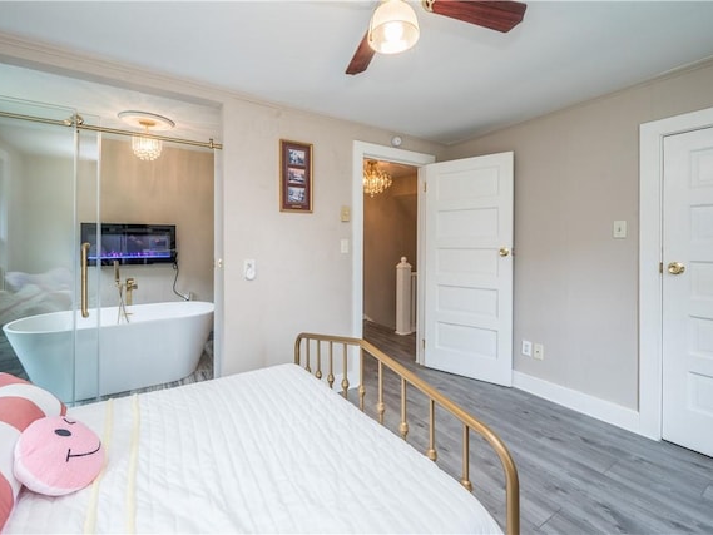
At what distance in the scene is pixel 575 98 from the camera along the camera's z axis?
2.34 meters

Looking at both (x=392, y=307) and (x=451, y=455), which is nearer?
(x=451, y=455)

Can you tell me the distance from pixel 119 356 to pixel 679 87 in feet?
13.8

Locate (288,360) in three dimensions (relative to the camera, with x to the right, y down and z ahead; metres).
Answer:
(-0.52, 0.71, 2.54)

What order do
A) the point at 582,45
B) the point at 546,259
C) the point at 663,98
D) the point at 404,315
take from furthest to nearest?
the point at 404,315
the point at 546,259
the point at 663,98
the point at 582,45

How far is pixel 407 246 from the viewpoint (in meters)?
5.12

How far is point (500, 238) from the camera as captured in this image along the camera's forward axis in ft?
9.16

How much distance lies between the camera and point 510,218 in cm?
275

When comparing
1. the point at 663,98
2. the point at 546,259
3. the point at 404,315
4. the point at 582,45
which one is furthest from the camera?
the point at 404,315

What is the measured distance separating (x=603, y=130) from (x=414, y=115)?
51.4 inches

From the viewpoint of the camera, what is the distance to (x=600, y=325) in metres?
2.35

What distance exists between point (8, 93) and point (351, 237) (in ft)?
8.67

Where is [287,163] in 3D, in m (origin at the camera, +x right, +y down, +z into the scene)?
(-0.51, -0.77, 2.45)

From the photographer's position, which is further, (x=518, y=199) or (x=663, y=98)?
(x=518, y=199)

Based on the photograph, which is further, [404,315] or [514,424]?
[404,315]

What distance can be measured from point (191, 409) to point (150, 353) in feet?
5.80

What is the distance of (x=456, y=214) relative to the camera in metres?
3.03

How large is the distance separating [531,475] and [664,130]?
2146 mm

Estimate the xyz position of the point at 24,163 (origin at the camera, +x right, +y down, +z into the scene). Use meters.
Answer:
(-2.26, -0.71, 2.21)

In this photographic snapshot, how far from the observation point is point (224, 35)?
1647 mm

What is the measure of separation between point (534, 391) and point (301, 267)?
211 cm

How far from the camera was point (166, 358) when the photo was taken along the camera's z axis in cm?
275

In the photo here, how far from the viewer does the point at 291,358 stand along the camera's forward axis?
2.56m
